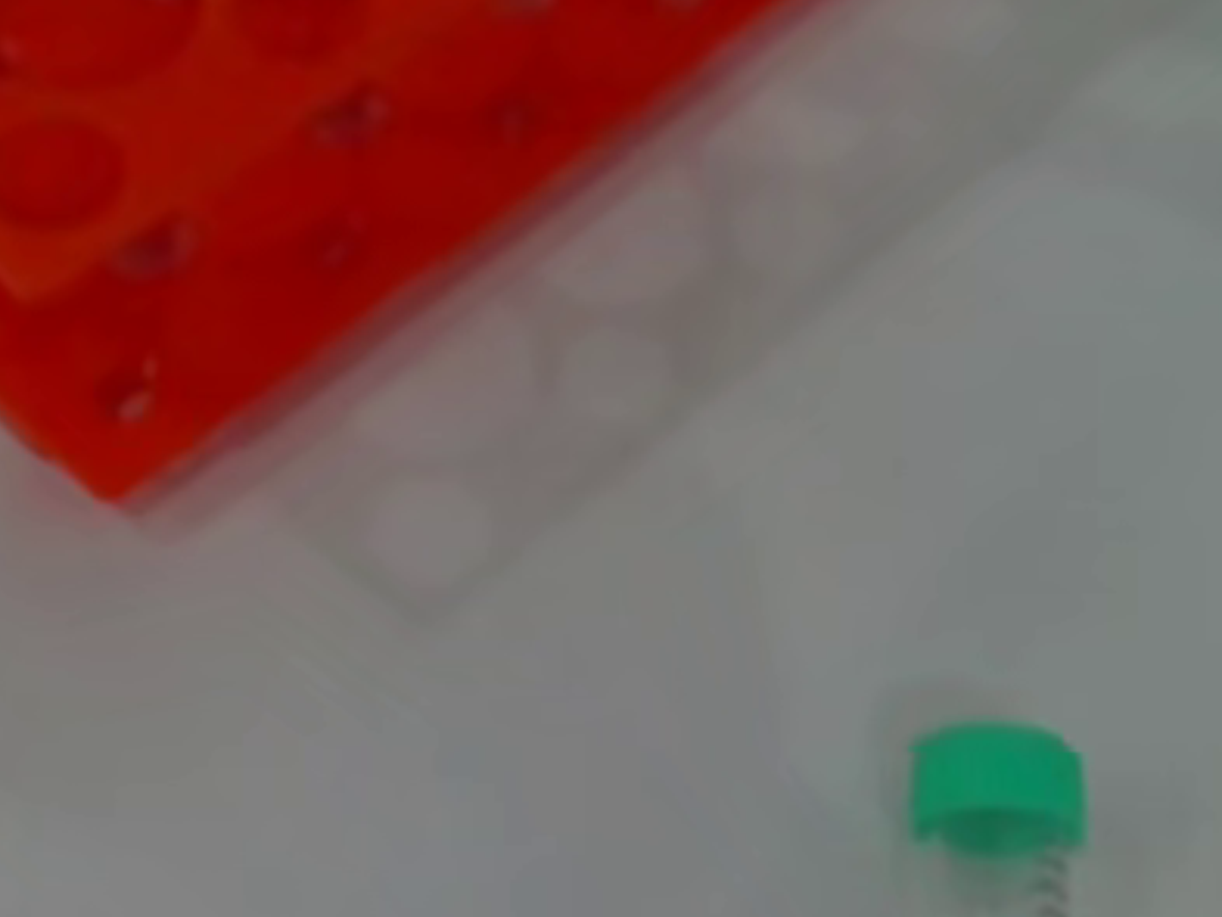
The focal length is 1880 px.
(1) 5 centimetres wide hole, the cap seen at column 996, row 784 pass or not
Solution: Yes.
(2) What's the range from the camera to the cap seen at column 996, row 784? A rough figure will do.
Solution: Around 0.26 metres.
